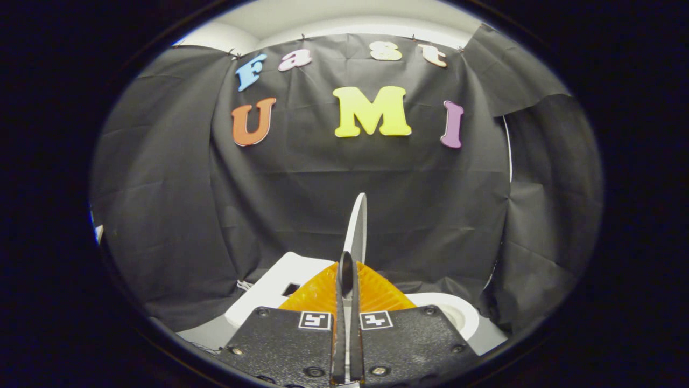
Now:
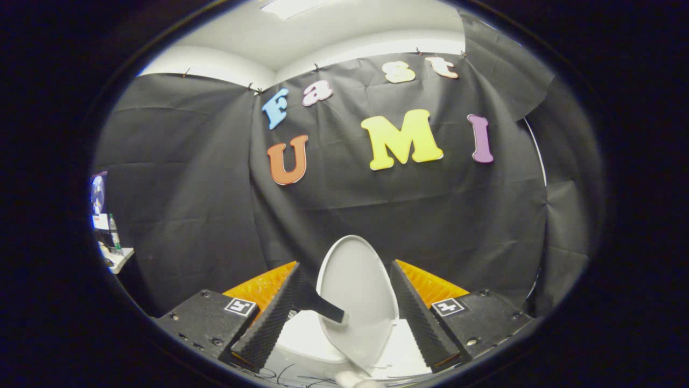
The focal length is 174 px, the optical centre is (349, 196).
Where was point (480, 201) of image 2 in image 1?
[442, 183]
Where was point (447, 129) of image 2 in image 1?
[420, 109]
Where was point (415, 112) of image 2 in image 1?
[392, 88]
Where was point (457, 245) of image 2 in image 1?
[413, 222]
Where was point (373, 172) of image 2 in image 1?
[337, 139]
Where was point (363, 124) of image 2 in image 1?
[335, 92]
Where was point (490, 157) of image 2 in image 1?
[458, 143]
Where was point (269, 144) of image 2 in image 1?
[235, 105]
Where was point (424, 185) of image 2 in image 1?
[387, 158]
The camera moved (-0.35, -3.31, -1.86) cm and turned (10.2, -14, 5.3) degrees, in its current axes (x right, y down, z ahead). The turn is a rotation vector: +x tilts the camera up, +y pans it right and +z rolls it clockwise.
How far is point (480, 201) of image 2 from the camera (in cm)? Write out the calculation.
Match in image 1: (442, 183)
Lens distortion: too large to triangulate
Estimated depth ≈ 76.8 cm
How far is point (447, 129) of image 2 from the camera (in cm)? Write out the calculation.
Match in image 1: (420, 109)
Lens distortion: too large to triangulate
Estimated depth ≈ 77.7 cm
